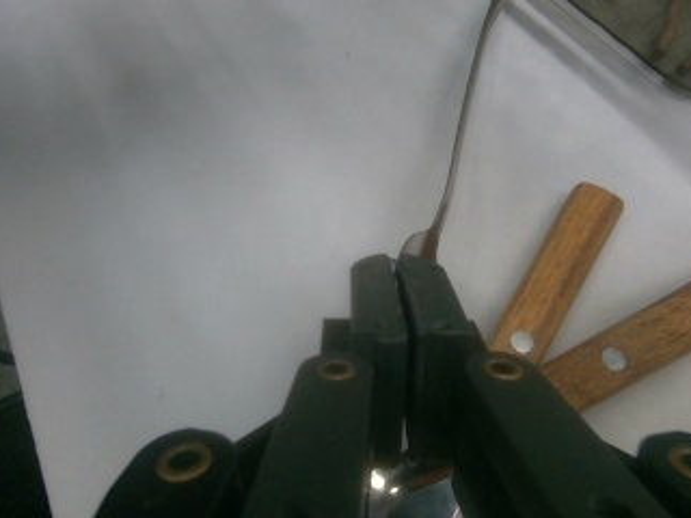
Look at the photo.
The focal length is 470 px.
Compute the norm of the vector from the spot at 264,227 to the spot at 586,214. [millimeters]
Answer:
101 millimeters
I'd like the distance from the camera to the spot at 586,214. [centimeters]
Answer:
14.2 centimeters
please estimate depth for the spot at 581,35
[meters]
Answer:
0.192 meters
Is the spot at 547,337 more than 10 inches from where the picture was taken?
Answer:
no
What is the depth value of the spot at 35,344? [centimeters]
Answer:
14.1 centimeters
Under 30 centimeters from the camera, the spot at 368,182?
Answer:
yes
